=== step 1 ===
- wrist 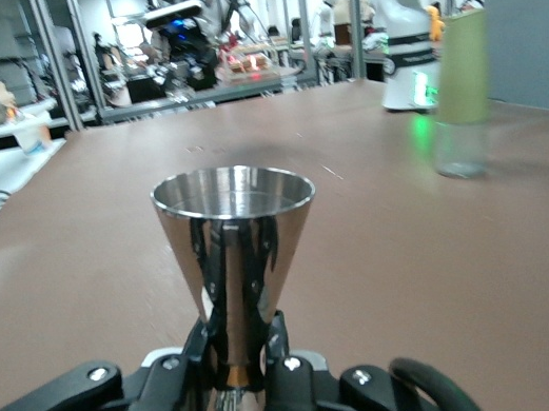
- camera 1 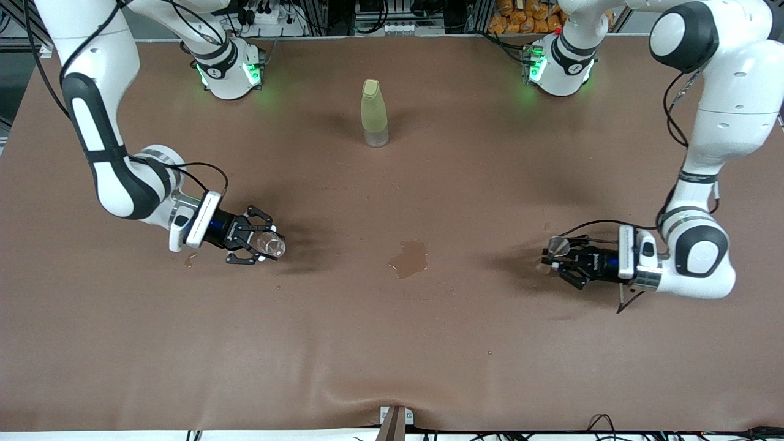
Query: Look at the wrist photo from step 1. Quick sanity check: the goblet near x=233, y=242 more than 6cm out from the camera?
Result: Yes.
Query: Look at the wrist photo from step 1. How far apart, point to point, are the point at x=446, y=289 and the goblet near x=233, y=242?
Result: 34cm.
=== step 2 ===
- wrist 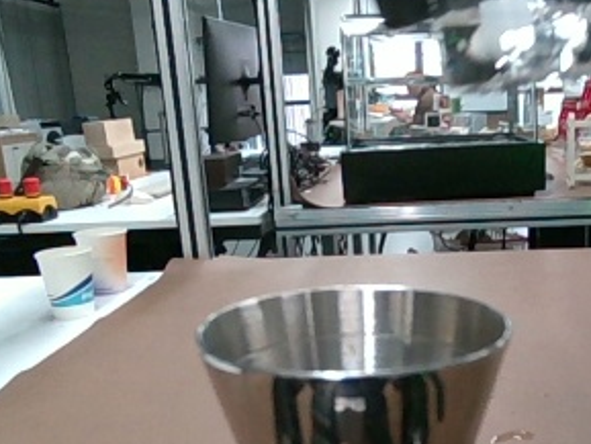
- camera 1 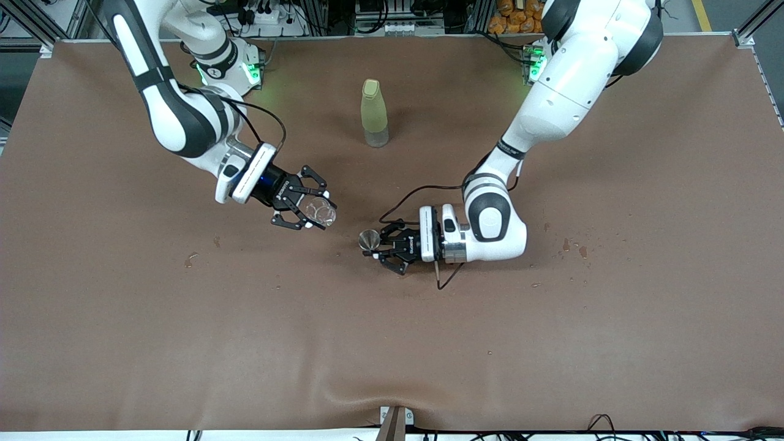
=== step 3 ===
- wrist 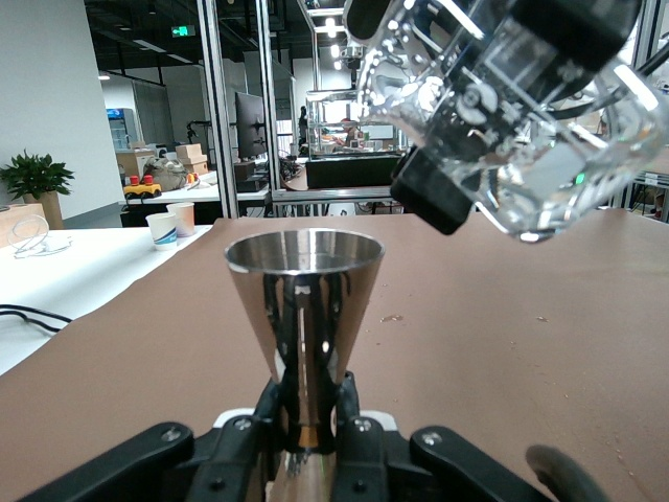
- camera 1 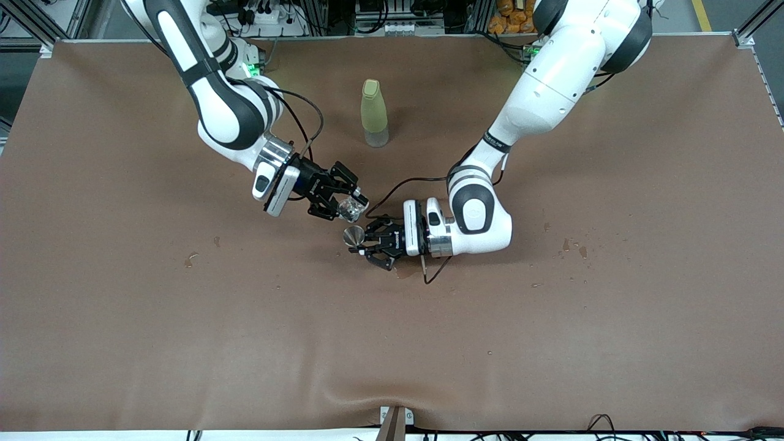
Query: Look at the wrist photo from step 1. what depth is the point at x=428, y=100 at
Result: 102cm.
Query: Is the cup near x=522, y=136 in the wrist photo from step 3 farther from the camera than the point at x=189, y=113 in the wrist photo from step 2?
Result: No.
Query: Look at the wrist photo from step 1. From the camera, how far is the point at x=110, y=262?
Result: 53cm.
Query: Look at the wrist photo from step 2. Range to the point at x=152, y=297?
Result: 109cm.
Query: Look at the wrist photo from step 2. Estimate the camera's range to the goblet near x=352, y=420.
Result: 11cm.
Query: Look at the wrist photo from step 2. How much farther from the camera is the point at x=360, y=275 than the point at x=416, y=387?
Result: 104cm.
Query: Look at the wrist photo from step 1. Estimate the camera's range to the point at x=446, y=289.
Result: 39cm.
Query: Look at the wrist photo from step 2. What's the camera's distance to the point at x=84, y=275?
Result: 108cm.
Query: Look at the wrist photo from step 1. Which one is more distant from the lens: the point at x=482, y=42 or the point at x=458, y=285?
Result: The point at x=482, y=42.
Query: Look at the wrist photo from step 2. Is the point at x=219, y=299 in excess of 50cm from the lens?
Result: Yes.
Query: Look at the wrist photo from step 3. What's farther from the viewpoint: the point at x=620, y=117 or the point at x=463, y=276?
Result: The point at x=463, y=276.
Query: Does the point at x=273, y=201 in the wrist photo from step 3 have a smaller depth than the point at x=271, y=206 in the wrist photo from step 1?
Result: No.
